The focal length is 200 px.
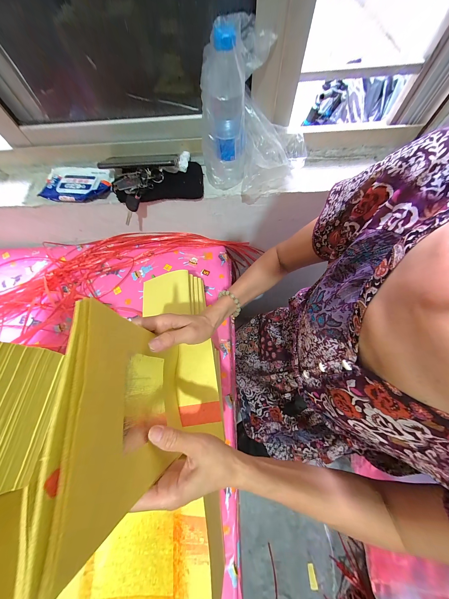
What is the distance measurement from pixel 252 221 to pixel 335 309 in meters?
0.378

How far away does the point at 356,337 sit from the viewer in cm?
21.7

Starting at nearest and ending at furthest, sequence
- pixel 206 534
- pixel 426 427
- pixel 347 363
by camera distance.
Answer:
pixel 426 427
pixel 347 363
pixel 206 534

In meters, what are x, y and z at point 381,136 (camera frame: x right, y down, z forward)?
(0.349, -0.361, 0.435)

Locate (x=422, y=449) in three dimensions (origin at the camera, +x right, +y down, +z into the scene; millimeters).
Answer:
(182, 138, 180)

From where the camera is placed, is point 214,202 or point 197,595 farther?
point 214,202

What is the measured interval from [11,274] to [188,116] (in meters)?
0.637

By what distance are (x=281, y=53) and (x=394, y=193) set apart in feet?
1.115

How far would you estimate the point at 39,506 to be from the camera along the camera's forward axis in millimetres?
102

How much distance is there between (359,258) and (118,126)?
543 mm

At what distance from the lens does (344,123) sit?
104.8 centimetres

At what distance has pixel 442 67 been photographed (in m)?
0.383

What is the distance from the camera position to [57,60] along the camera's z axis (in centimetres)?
70.6

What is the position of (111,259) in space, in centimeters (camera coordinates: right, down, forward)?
(-32.3, -11.3, 55.7)

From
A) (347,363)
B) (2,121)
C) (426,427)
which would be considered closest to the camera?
(426,427)

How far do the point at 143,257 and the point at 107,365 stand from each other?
0.448 metres

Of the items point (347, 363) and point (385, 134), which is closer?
point (347, 363)

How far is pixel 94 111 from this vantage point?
84.5cm

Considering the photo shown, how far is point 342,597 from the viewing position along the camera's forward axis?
778 millimetres

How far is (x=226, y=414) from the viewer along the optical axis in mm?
408

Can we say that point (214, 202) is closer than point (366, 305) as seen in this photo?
No

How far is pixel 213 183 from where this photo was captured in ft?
1.497

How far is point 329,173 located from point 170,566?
0.756 m
